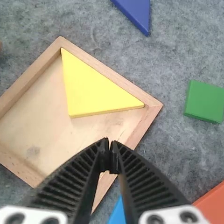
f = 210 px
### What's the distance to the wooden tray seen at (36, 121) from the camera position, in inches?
7.6 in

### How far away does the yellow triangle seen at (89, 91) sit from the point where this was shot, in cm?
19.5 cm

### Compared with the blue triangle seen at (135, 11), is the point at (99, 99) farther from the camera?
no

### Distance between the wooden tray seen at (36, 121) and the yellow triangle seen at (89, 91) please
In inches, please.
2.1 in

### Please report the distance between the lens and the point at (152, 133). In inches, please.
7.7 in

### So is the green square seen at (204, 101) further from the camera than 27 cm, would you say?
no

